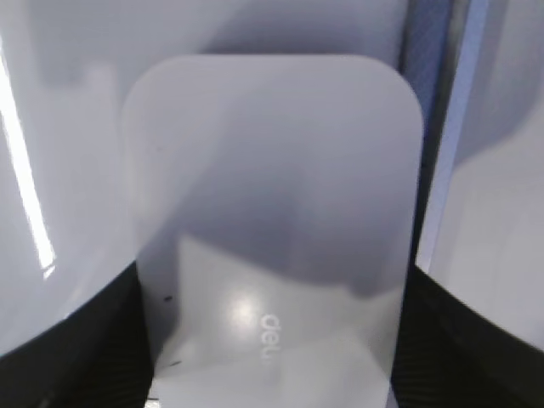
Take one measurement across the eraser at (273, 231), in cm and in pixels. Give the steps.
Physical size ≈ 6.3 cm
Edges: (138, 231), (410, 231)
Size in pixels = 410 − 138 = 272 px
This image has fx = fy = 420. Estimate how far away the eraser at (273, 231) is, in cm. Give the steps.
Distance = focal length × physical size / size in pixels = 420 × 6.3 / 272 = 9.7 cm
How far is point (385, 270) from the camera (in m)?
0.099
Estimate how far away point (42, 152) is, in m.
0.123
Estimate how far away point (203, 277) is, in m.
0.100
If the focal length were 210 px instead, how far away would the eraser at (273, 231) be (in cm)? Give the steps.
Distance = focal length × physical size / size in pixels = 210 × 6.3 / 272 = 4.9 cm
